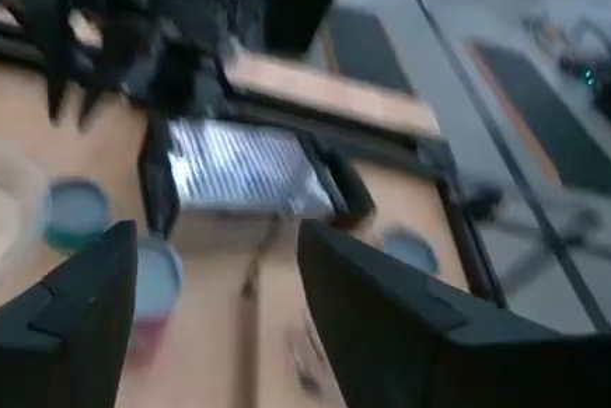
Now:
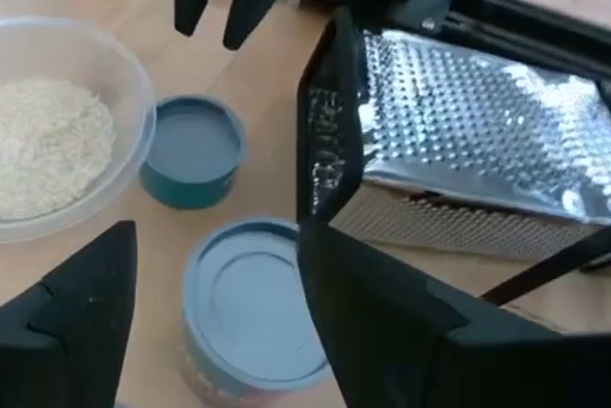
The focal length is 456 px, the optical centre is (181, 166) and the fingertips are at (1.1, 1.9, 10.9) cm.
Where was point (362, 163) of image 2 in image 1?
[179, 201]
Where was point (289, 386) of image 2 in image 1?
[164, 315]
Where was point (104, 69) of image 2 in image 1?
[3, 170]
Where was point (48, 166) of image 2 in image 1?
out of view
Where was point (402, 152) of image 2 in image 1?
[204, 190]
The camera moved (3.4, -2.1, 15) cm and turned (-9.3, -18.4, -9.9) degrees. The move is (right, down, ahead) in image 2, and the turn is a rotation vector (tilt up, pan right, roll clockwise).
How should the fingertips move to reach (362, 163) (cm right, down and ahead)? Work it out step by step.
In image 1: (179, 201)
Lens distortion: small
Corrected for the turn = (179, 201) rotated by (9.3, 18.4, 9.9) degrees = (330, 139)
Parallax in x = 330 - 362 = -32 px
Pixels from centre = 330 - 181 = 149 px
Depth = (focal length × move right - pixels from centre × move ahead) / parallax = (456 × 3.4 - 149 × 15) / (-32) = (1550.4 - 2235) / (-32) = -684.6 / (-32) = 21.4 cm
Right of the camera = (x - centre x) × depth / focal length = (362 - 181) × 21.4 / 456 = 8.5 cm
Down from the camera = (y - centre y) × depth / focal length = (163 - 166) × 21.4 / 456 = -0.1 cm
From the fingertips = (right, down, depth) - fingertips = (8.5, -0.1, 21.4) - (1.1, 1.9, 10.9) = (7.4, -2.0, 10.5) cm
Is that point where the fingertips would close? no
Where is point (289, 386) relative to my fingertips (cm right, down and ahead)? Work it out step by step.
In image 1: (164, 315)
Lens distortion: small
Corrected for the turn = (164, 315) rotated by (9.3, 18.4, 9.9) degrees = (292, 247)
Parallax in y = 247 - 386 = -139 px
Pixels from centre = 247 - 166 = 81 px
Depth = (focal length × move down - pixels from centre × move ahead) / parallax = (456 × (-2.1) - 81 × 15) / (-139) = (-957.6 - 1215) / (-139) = -2172.6 / (-139) = 15.6 cm
Right of the camera = (x - centre x) × depth / focal length = (289 - 181) × 15.6 / 456 = 3.7 cm
Down from the camera = (y - centre y) × depth / focal length = (386 - 166) × 15.6 / 456 = 7.5 cm
From the fingertips = (right, down, depth) - fingertips = (3.7, 7.5, 15.6) - (1.1, 1.9, 10.9) = (2.6, 5.6, 4.7) cm
Is that point where the fingertips would close? no
